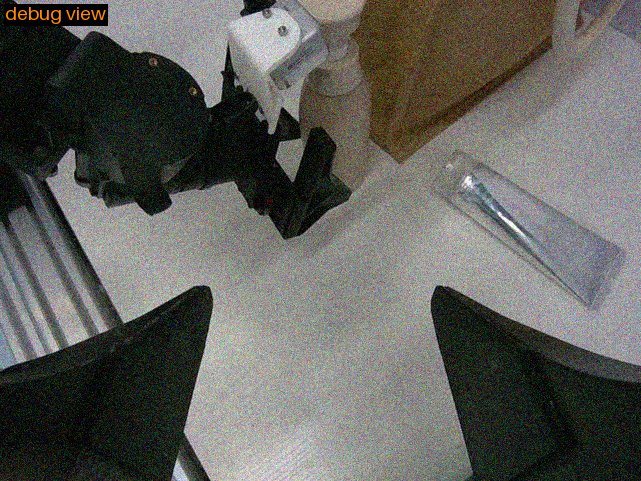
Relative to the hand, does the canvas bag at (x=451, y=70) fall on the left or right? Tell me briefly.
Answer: My answer: right.
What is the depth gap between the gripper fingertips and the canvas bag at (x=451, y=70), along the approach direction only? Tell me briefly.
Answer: The canvas bag at (x=451, y=70): 29.7 centimeters.
